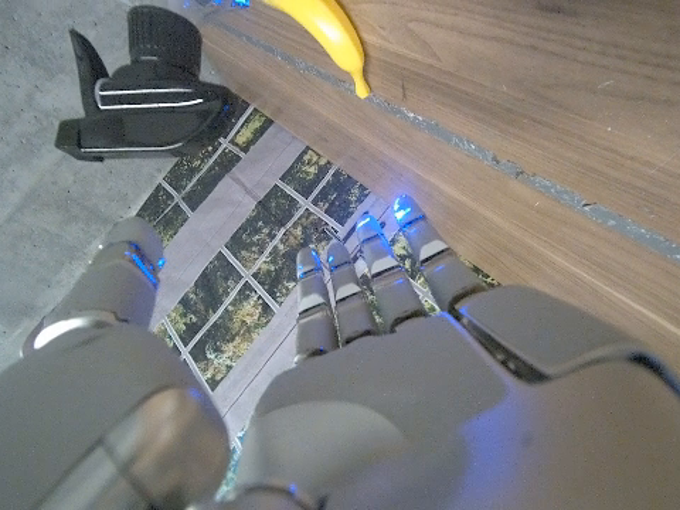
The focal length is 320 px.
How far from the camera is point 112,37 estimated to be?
0.74m

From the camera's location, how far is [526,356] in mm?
59

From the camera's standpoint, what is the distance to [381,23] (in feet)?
0.92

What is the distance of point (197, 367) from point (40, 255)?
23.00 inches

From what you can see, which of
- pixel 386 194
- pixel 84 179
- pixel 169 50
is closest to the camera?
pixel 169 50

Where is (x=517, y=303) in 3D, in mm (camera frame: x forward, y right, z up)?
(72, 41, -10)

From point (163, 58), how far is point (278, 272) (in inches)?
17.99

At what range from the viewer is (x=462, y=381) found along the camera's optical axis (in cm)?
5.8

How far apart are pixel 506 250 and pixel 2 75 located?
976 millimetres

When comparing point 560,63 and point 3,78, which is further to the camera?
point 3,78

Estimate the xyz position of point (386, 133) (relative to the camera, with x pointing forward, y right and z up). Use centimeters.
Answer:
(42.3, 6.2, 14.8)

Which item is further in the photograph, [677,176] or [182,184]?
[182,184]

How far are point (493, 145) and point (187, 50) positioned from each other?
0.855 feet

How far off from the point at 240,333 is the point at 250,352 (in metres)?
0.05

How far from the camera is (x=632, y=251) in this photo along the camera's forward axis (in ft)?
0.81

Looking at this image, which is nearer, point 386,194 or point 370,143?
point 370,143

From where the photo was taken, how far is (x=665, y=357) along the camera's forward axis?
12.32 inches

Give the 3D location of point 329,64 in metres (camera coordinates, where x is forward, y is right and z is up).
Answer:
(0.405, -0.013, 0.220)

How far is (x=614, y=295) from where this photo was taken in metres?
0.30

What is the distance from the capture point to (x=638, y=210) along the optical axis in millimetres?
219

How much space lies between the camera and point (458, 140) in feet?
1.04

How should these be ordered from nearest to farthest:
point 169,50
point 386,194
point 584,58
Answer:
point 584,58 → point 169,50 → point 386,194

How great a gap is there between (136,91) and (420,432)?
275mm
